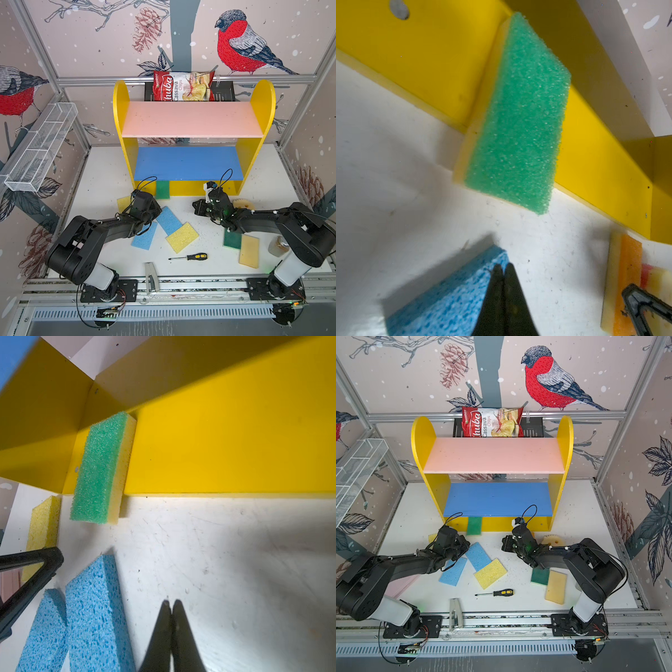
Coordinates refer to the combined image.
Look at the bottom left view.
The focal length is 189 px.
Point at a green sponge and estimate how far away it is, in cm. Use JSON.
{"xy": [101, 467], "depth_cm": 20.5}
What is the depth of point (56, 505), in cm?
31.4
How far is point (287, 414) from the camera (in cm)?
12.0
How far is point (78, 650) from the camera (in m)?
0.183
